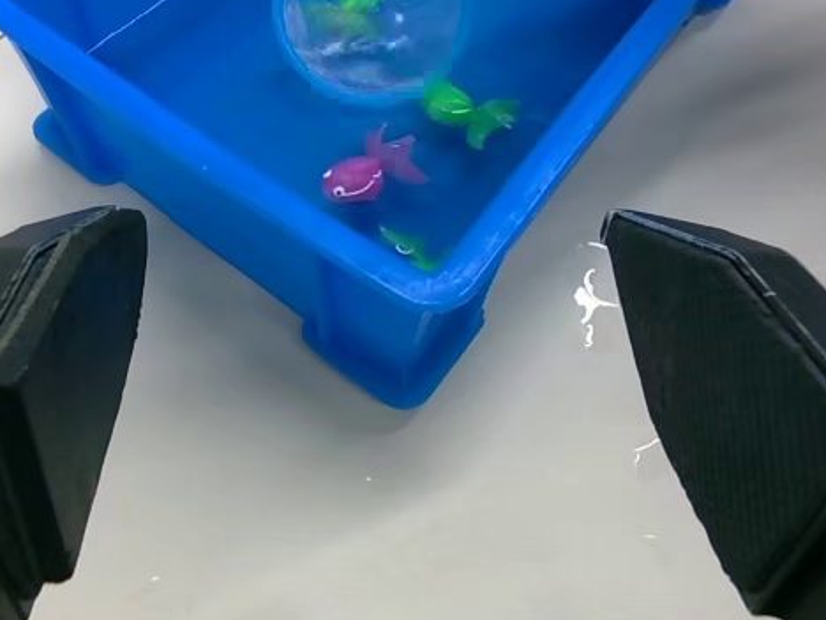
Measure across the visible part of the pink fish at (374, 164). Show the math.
Physical size ≈ 3.2 cm
Opposite edges: (323, 182), (410, 152)
Size in the image = √((410 − 323)² + (182 − 152)²) = 92 px
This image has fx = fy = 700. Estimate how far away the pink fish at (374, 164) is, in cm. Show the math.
Depth = focal length × physical size ÷ size in the image = 700 × 3.2 ÷ 92 = 24.3 cm
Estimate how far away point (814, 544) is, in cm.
6.1
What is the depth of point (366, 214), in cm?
24.0
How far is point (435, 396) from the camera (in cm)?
22.1
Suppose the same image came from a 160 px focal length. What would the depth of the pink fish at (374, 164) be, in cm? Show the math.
Depth = focal length × physical size ÷ size in the image = 160 × 3.2 ÷ 92 = 5.6 cm
